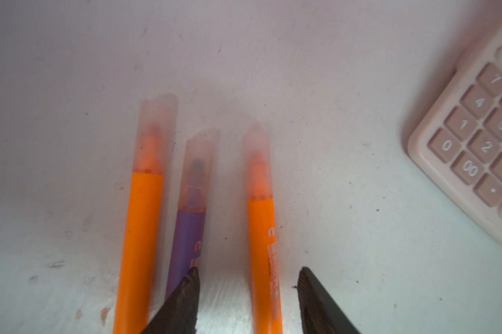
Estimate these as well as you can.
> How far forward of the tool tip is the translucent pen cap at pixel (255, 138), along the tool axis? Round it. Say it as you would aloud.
Five centimetres
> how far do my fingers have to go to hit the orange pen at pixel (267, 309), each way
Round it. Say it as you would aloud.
Right by one centimetre, down by two centimetres, back by zero centimetres
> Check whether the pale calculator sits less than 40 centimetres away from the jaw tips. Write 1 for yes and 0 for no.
1
